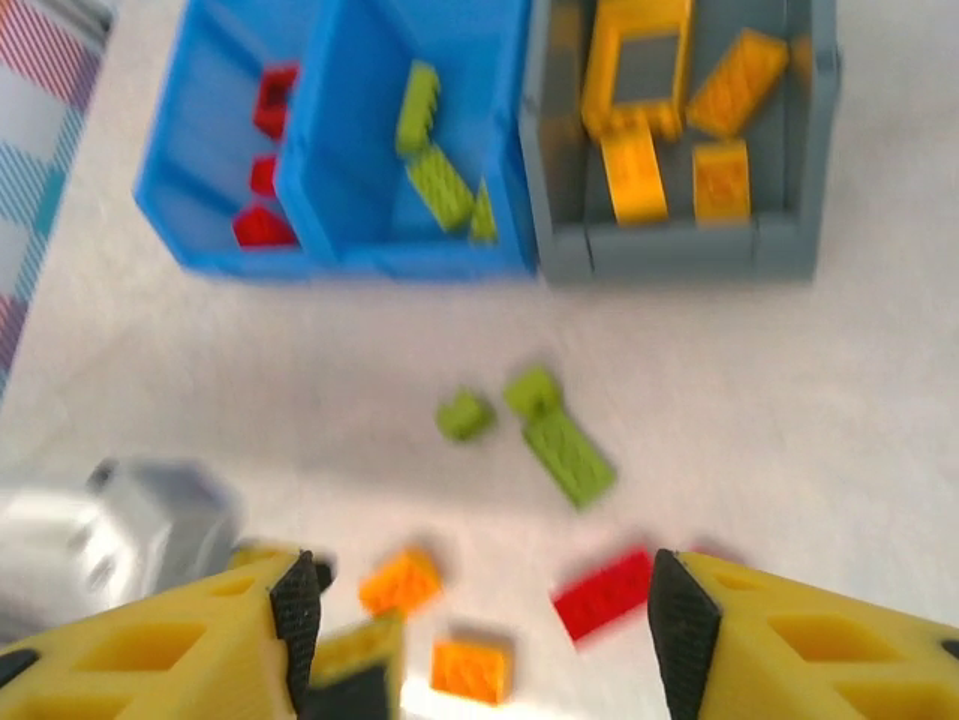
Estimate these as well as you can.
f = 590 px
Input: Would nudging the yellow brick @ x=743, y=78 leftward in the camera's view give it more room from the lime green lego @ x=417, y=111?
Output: no
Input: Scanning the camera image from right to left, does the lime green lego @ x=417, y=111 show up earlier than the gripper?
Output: no
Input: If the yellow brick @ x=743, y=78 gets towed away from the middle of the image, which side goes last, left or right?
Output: left
